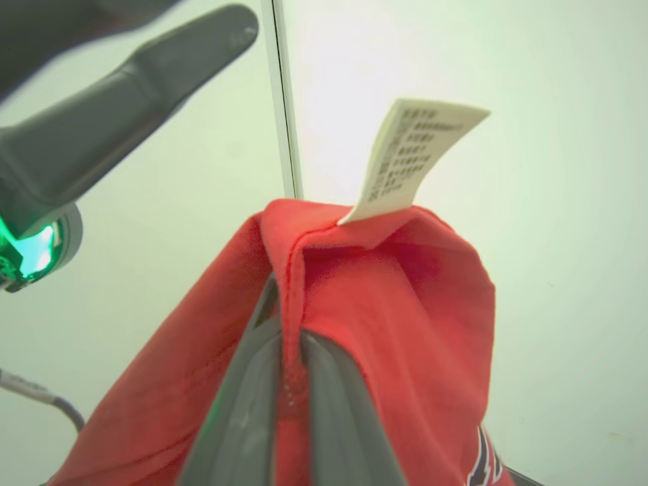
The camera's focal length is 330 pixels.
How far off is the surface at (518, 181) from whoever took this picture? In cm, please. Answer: The surface at (518, 181) sits about 51 cm away.
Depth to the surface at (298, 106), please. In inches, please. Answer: Around 32 in.
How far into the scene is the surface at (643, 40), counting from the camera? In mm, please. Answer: The camera is 377 mm from the surface at (643, 40).
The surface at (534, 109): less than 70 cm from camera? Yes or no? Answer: Yes
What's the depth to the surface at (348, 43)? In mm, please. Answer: About 659 mm from the camera.
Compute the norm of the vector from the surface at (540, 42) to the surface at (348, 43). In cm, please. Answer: Somewhere around 34 cm.
